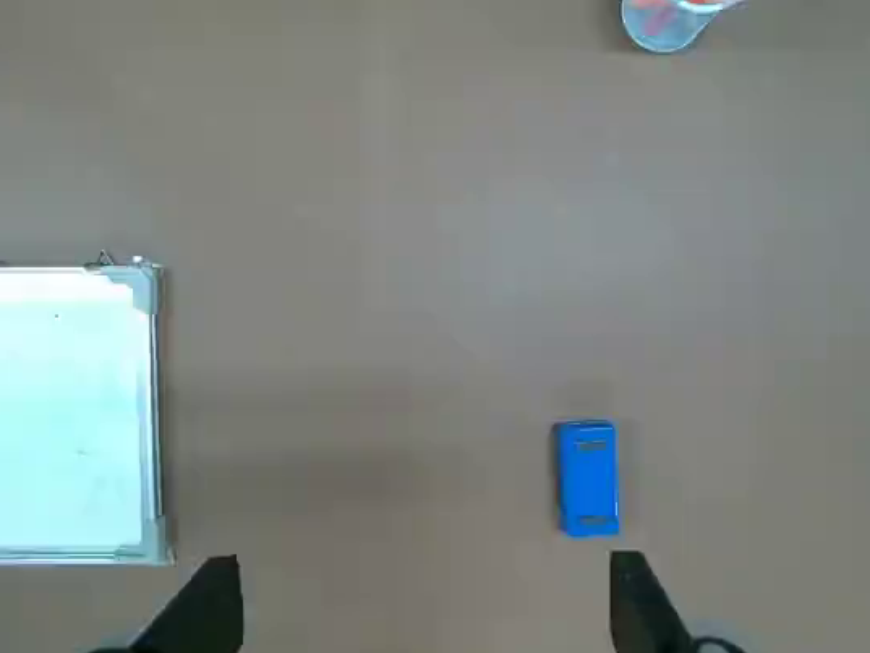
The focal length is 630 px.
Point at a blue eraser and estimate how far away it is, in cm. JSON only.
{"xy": [587, 451], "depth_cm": 60.0}
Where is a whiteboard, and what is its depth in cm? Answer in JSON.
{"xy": [51, 349], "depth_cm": 61.0}
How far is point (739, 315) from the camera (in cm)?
62.7
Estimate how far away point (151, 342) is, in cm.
61.1
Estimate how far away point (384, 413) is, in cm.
62.8
